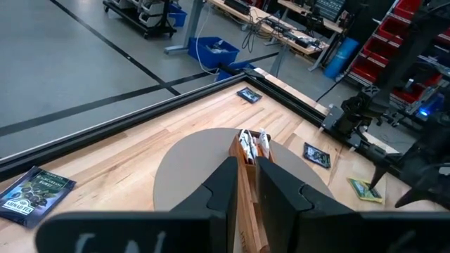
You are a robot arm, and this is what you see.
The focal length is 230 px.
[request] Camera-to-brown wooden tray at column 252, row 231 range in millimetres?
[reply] That's 326 mm.
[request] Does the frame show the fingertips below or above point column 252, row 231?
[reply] The fingertips appear above point column 252, row 231 in the frame.
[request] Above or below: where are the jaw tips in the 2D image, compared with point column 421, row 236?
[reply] The jaw tips appear above point column 421, row 236 in the 2D image.
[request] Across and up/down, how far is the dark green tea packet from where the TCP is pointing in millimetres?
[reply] 270 mm to the left and 132 mm down, roughly.
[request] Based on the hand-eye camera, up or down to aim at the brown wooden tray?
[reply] Down, as the camera sees it.
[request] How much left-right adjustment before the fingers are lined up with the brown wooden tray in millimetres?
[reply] Roughly 26 mm to the right for the brown wooden tray.
